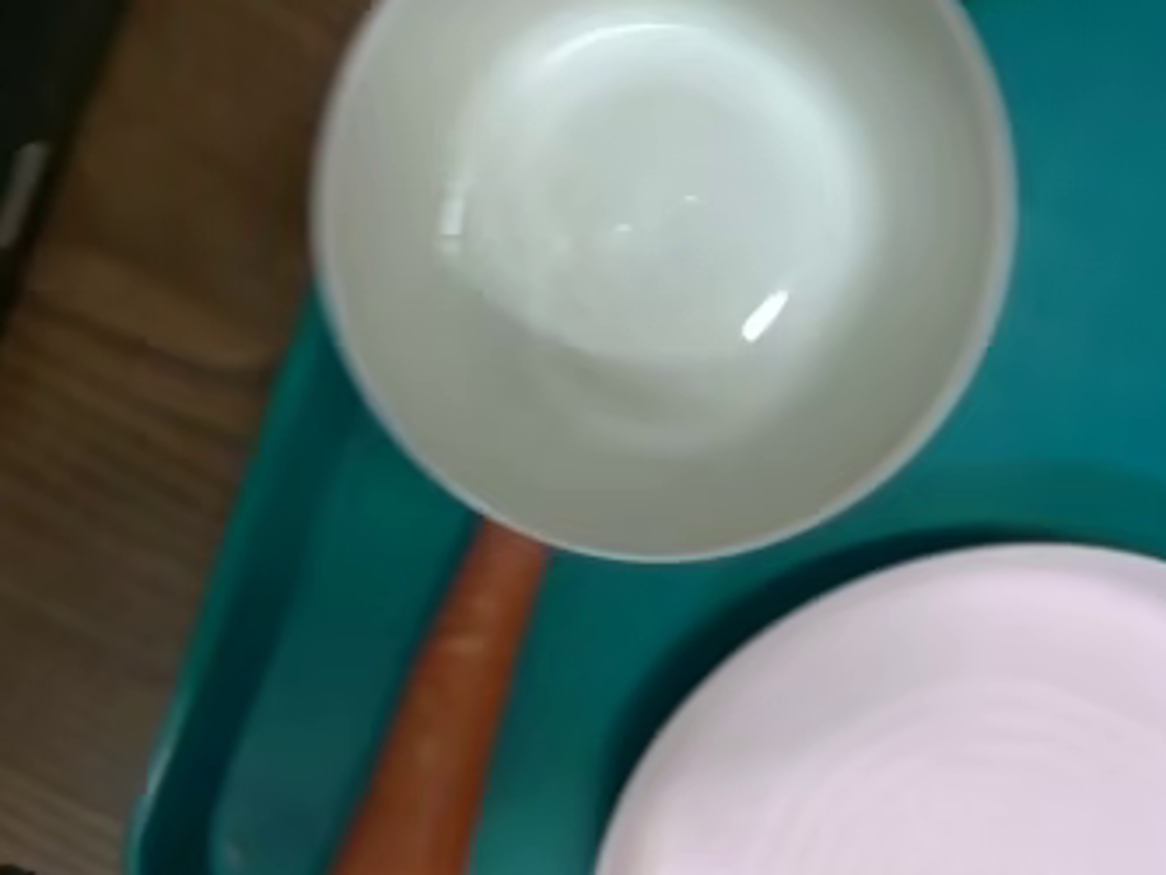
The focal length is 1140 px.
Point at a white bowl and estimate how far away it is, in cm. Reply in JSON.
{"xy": [670, 166], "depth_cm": 23.5}
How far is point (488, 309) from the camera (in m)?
0.238
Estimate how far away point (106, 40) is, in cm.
23.6
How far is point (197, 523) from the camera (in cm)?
25.9
